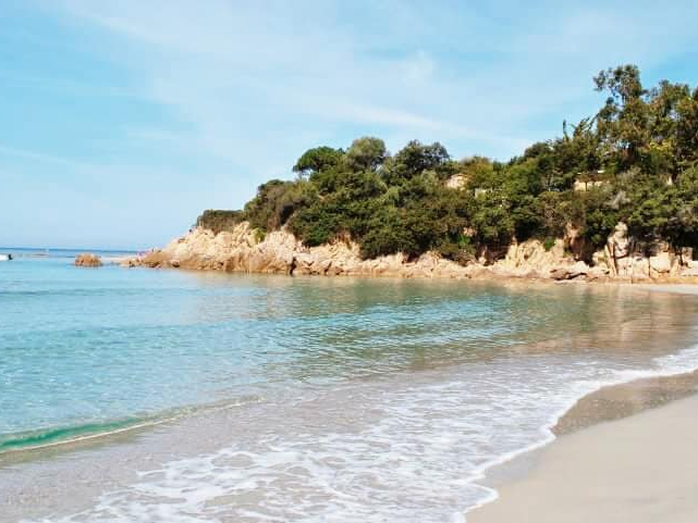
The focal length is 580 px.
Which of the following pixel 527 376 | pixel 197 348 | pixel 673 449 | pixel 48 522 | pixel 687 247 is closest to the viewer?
pixel 48 522

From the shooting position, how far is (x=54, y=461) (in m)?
6.45

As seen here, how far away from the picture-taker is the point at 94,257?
2814 inches

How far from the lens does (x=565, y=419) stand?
26.4 ft

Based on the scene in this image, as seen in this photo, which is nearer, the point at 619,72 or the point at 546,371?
the point at 546,371

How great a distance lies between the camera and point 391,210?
5587 cm

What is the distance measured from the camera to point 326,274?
2141 inches

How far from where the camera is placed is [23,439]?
23.6ft

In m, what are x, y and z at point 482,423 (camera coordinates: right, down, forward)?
(1.82, 2.20, 7.91)

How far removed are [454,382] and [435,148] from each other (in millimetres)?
55901

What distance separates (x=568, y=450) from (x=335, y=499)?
2.89 metres

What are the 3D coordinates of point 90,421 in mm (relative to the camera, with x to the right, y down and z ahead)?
(-3561, 2208, 7993)

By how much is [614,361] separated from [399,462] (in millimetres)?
8096

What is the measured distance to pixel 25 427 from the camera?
7.66 meters

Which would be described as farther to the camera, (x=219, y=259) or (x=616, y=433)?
(x=219, y=259)

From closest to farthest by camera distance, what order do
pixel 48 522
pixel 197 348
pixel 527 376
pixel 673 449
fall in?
1. pixel 48 522
2. pixel 673 449
3. pixel 527 376
4. pixel 197 348

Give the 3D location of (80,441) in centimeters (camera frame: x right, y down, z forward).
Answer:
(-333, 224, 718)

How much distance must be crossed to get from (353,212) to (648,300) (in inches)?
1276

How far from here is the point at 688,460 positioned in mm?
6015

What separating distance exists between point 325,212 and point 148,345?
44.2m

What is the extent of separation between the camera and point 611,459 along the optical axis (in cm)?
618

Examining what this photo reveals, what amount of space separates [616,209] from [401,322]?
3272 cm

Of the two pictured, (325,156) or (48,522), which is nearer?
(48,522)
